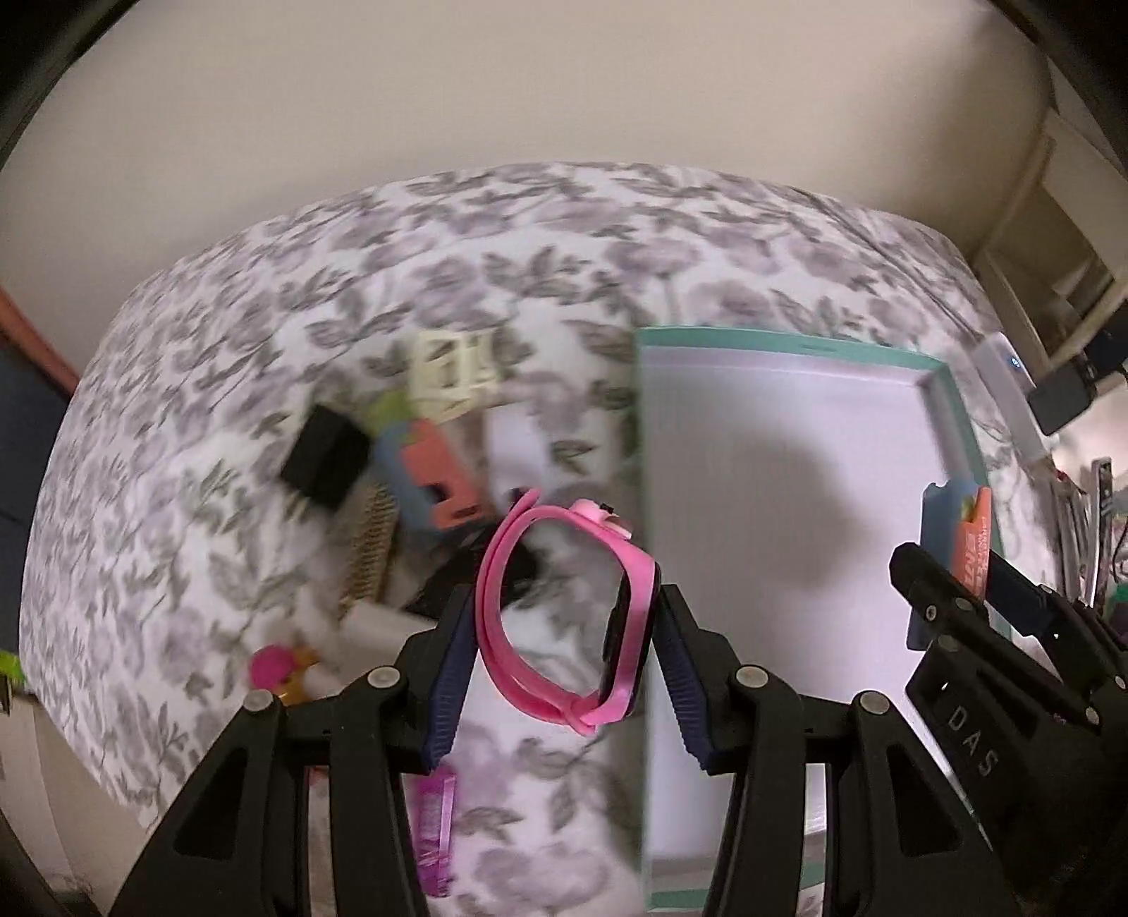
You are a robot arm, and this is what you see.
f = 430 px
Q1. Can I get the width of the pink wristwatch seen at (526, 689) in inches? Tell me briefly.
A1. 1.9 inches

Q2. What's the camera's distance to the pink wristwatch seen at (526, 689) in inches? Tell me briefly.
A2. About 4.3 inches.

